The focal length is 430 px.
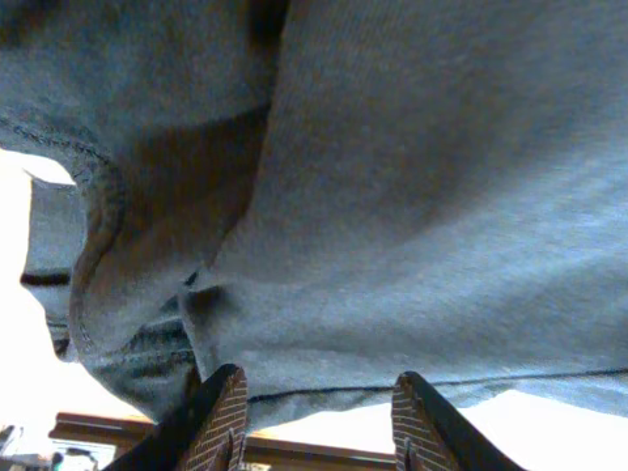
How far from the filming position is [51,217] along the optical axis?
0.467ft

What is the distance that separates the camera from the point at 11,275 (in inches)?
7.16

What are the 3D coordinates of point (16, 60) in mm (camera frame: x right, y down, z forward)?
(-58, -34, 84)

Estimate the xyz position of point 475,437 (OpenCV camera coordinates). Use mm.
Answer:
(24, 30, 63)

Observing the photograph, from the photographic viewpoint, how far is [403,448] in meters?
0.084

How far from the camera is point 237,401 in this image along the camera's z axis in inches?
3.59

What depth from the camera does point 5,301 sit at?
20.1cm

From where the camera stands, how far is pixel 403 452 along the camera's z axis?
8.4 cm

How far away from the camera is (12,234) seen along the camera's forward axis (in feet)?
0.525

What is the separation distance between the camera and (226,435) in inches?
3.20

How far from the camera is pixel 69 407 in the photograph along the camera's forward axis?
0.321 m

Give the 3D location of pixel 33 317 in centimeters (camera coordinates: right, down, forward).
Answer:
(-13.9, 4.0, 21.1)
